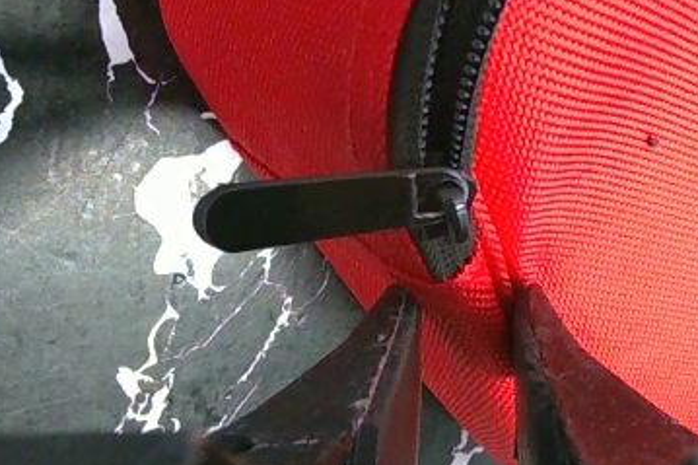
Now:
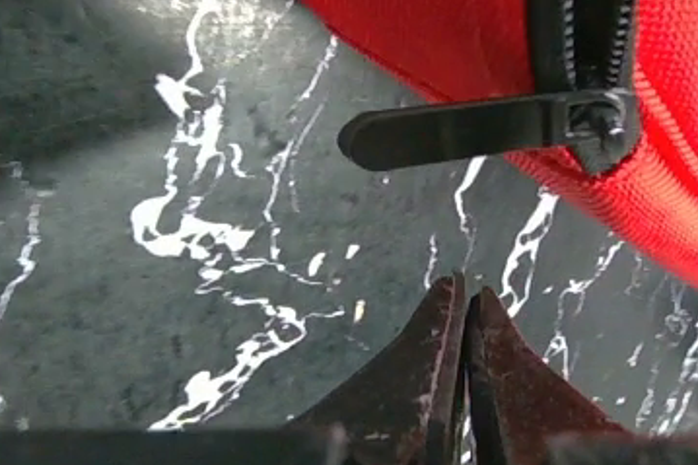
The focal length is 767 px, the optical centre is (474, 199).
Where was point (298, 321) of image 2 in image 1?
out of view
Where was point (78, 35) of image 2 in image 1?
[60, 341]
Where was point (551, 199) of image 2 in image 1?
[463, 454]
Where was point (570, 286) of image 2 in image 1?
out of view
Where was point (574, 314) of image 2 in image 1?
out of view
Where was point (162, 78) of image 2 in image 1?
[122, 370]
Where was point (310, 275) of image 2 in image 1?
out of view
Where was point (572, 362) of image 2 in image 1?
out of view
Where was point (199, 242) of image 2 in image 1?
out of view
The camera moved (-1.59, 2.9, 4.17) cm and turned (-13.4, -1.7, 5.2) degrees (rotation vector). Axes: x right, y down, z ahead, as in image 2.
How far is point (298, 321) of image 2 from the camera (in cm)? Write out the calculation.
In image 1: out of view, so can't triangulate
Depth: about 21.4 cm
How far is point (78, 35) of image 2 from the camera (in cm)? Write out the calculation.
In image 1: (60, 341)
Lens distortion: small
With the camera's turn undone = (60, 341) rotated by (13.4, 1.7, -5.2) degrees = (103, 194)
Parallax in y = 194 - 35 = 159 px
Pixels from centre = 194 - 199 = -5 px
Depth = (focal length * move down - pixels from centre * move ahead) / parallax = (767 * 2.9 - (-5) * 4.17) / 159 = (2224.3 - (-20.85)) / 159 = 2245.15 / 159 = 14.1 cm
